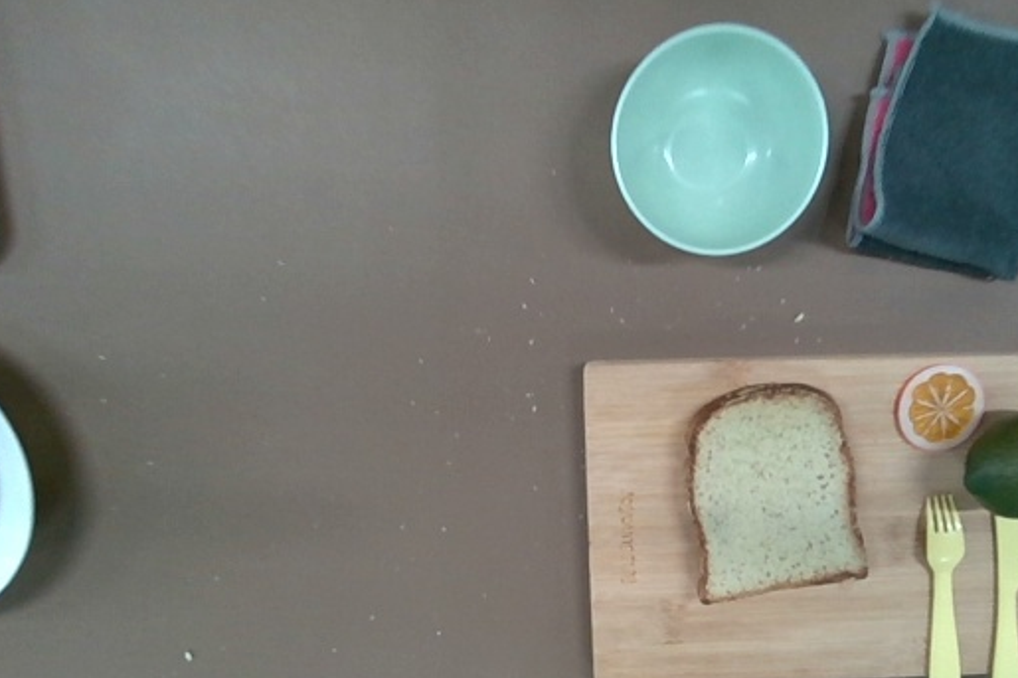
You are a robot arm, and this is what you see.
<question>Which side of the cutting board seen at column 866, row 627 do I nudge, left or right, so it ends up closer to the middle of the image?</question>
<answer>right</answer>
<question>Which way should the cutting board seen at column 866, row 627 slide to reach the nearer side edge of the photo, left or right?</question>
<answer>right</answer>
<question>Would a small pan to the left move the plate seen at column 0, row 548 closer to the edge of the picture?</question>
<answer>no</answer>
